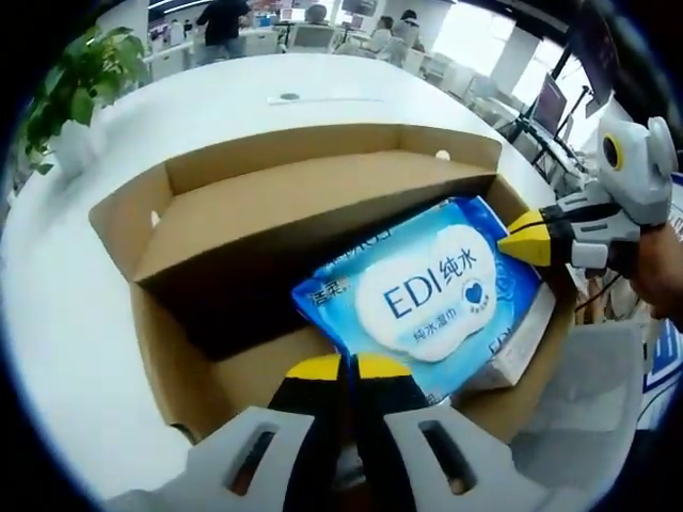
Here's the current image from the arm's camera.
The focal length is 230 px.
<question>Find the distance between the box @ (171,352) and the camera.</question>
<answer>71 mm</answer>
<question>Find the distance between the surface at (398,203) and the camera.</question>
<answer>135 mm</answer>
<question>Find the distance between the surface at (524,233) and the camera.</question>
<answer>135 mm</answer>
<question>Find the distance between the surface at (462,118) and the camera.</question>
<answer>535 mm</answer>
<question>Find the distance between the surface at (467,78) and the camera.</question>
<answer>3078 mm</answer>
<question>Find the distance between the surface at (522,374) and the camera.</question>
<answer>110 mm</answer>
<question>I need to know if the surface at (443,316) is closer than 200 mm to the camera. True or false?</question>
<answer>true</answer>
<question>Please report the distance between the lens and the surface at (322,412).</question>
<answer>60 mm</answer>
